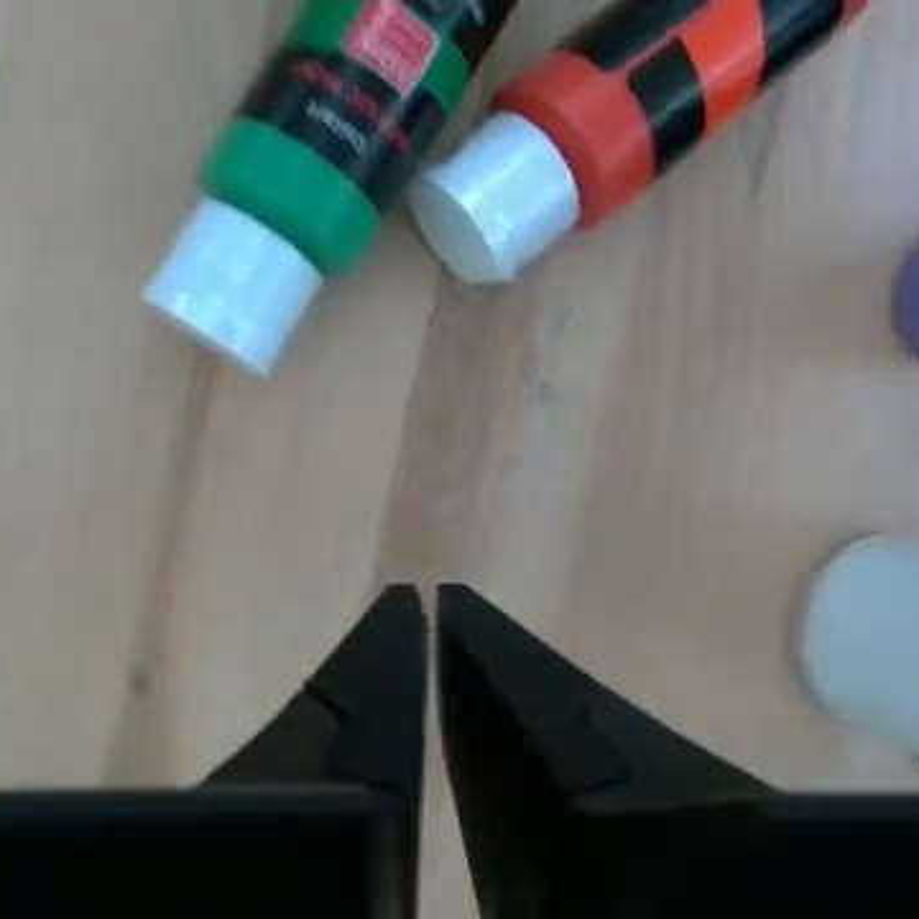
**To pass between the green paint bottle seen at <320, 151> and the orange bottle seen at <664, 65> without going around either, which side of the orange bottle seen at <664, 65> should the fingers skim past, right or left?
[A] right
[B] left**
B

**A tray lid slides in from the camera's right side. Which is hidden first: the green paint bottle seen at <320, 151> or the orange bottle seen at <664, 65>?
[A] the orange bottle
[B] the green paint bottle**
A

